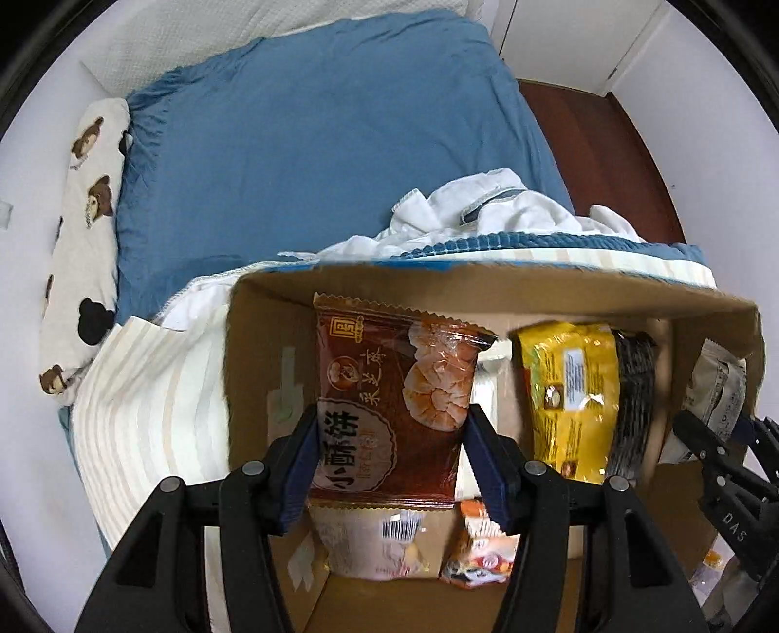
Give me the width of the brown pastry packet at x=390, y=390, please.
5.2 cm
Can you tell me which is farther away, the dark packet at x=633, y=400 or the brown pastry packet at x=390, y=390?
the dark packet
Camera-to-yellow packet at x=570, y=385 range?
16.6 cm
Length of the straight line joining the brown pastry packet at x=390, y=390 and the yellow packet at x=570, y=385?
13.4 cm
